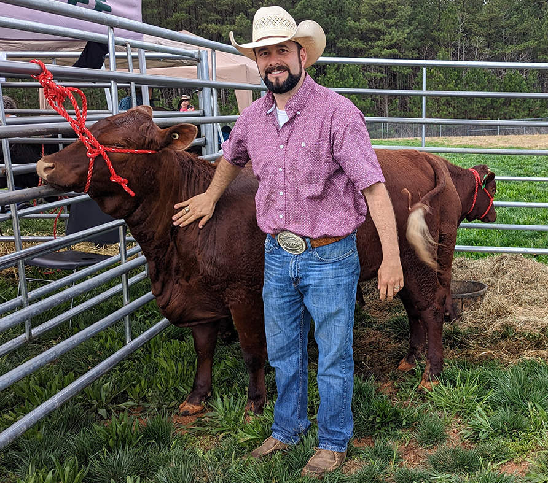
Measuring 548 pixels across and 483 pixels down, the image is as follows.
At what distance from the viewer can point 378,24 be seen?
4591cm

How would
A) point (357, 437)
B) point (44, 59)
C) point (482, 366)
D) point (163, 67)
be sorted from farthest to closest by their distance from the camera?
point (163, 67) > point (44, 59) > point (482, 366) > point (357, 437)

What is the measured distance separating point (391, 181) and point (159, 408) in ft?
6.82

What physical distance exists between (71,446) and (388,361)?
226cm

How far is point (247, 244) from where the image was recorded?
3.27 metres

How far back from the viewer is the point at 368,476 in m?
2.71

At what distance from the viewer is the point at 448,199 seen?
13.2 ft

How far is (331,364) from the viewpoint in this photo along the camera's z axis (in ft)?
9.01

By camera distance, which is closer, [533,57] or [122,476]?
[122,476]

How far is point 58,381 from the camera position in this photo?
353 centimetres

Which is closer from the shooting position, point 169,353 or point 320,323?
point 320,323

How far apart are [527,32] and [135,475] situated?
5354 cm

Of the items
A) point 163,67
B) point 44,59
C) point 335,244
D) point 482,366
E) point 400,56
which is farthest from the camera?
point 400,56

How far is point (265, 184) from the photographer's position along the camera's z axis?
2.71 m

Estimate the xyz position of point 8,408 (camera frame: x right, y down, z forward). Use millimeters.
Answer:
(-1618, 1020, 3394)

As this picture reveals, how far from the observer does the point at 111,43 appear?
346 cm

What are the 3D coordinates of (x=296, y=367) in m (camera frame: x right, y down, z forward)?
(0.12, 0.66, 2.91)

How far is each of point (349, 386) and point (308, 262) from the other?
669 mm

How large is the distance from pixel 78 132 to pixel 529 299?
4089 mm

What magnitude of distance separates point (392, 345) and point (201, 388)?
1.61 metres

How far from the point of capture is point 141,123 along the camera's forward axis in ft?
9.85

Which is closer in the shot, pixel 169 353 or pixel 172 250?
pixel 172 250

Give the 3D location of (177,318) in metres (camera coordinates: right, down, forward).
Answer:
(-0.59, 0.47, 3.42)
